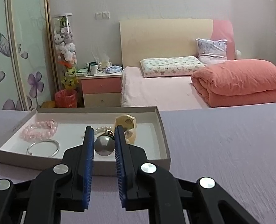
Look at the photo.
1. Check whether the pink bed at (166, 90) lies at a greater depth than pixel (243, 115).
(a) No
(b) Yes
(b)
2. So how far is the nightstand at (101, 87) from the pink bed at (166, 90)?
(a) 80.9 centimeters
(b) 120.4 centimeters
(a)
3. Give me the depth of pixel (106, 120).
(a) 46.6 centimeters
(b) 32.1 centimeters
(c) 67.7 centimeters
(a)
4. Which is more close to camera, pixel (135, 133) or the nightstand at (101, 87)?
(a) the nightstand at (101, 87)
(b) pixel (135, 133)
(b)
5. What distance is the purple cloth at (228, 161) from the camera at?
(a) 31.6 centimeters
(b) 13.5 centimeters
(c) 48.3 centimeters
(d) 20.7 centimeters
(a)
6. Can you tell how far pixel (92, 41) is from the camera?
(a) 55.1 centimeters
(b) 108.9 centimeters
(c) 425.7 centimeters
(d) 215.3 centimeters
(d)
